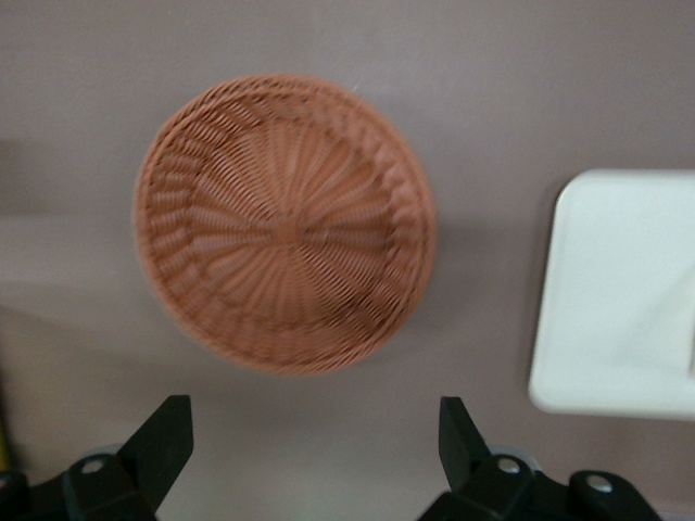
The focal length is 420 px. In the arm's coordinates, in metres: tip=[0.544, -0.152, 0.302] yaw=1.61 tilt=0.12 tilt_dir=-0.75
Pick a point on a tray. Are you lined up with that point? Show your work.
Tray: pixel (624, 293)
Where the gripper would land: (360, 247)
Offset right in the picture ≈ 0.281 m
Offset up in the picture ≈ -0.051 m
Picture right, in the arm's axes = (cos(yaw), sin(yaw)) = (cos(1.61), sin(1.61)) = (-0.039, 0.999)
Picture up, in the arm's axes = (-sin(yaw), cos(yaw)) = (-0.999, -0.039)
Move = offset right × picture right + offset up × picture up = 0.281 × (-0.039, 0.999) + (-0.051) × (-0.999, -0.039) = (0.040, 0.283) m
Goal = tip + move = (0.544, -0.152) + (0.040, 0.283) = (0.584, 0.131) m
Length of the move = √(0.040² + 0.283²) = 0.286 m
Lined up (within 0.02 m)? 0.286 ≥ 0.02, so no
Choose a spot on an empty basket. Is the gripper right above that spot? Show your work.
Empty basket: pixel (285, 221)
Where the gripper would land: (360, 247)
Offset right in the picture ≈ -0.079 m
Offset up in the picture ≈ 0.026 m
Picture right, in the arm's axes = (cos(yaw), sin(yaw)) = (cos(1.61), sin(1.61)) = (-0.039, 0.999)
Picture up, in the arm's axes = (-sin(yaw), cos(yaw)) = (-0.999, -0.039)
Move = offset right × picture right + offset up × picture up = -0.079 × (-0.039, 0.999) + 0.026 × (-0.999, -0.039) = (-0.023, -0.080) m
Goal = tip + move = (0.544, -0.152) + (-0.023, -0.080) = (0.521, -0.232) m
Length of the move = √((-0.023)² + (-0.080)²) = 0.083 m
Lined up (within 0.02 m)? 0.083 ≥ 0.02, so no
